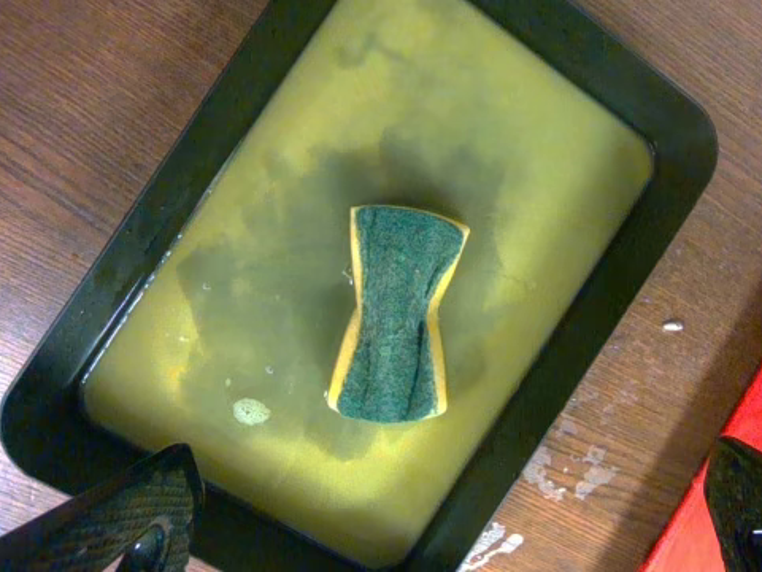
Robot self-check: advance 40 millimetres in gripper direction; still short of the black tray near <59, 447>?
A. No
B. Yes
B. Yes
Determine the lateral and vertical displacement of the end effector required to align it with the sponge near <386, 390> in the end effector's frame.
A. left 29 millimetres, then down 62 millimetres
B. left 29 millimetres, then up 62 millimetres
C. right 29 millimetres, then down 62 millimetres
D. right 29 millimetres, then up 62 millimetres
A. left 29 millimetres, then down 62 millimetres
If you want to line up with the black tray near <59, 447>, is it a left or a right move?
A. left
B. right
A. left
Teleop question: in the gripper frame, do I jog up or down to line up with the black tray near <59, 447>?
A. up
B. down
B. down
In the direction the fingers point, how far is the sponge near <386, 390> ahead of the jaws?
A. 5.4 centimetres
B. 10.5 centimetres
B. 10.5 centimetres
